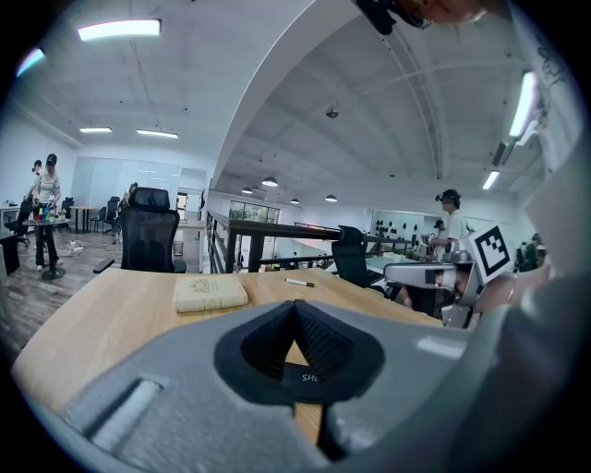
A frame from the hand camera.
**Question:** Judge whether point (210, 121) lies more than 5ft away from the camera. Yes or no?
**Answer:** yes

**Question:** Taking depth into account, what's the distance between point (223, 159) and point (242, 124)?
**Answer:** 4.9ft

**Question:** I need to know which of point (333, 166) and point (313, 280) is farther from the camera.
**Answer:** point (333, 166)

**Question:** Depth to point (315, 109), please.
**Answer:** 8.2ft

